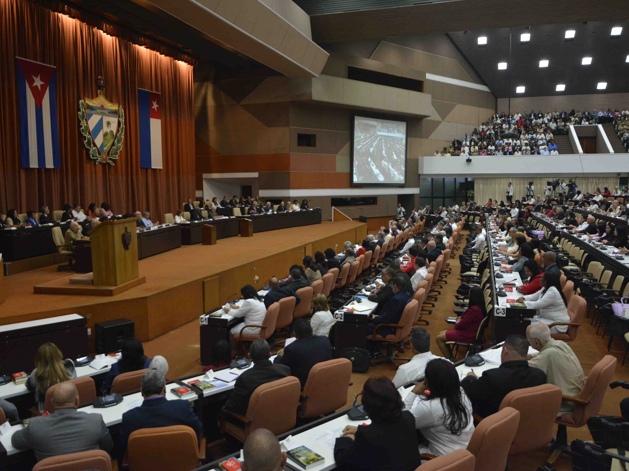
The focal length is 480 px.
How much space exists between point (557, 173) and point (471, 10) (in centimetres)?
1184

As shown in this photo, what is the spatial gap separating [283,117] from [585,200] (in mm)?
13717

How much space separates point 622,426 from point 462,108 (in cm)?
2723

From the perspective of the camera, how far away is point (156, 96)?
16.9 m

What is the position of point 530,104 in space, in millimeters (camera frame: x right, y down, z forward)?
(13782, -8350, 30816)

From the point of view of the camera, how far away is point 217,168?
2166 cm

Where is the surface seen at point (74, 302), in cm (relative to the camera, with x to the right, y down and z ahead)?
(-341, 96, 680)

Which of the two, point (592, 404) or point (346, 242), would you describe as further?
point (346, 242)

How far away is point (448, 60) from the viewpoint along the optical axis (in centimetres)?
2688

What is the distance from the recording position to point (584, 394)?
12.3ft

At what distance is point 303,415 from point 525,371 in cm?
174

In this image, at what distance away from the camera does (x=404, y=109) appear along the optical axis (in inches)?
938

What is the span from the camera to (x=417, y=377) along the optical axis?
385 cm

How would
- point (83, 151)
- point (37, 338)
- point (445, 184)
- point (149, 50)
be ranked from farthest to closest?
point (445, 184) → point (149, 50) → point (83, 151) → point (37, 338)

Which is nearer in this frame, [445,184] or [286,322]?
[286,322]

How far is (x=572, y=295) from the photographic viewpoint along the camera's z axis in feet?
22.0

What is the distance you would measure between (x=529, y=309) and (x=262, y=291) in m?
3.93

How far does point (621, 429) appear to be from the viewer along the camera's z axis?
3270 mm

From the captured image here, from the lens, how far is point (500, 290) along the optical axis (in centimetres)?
681

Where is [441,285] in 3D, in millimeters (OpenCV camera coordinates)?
(2811, 1118, 10694)

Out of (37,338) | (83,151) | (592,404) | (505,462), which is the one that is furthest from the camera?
(83,151)

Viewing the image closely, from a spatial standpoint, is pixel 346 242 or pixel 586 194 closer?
pixel 346 242

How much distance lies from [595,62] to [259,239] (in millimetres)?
22876
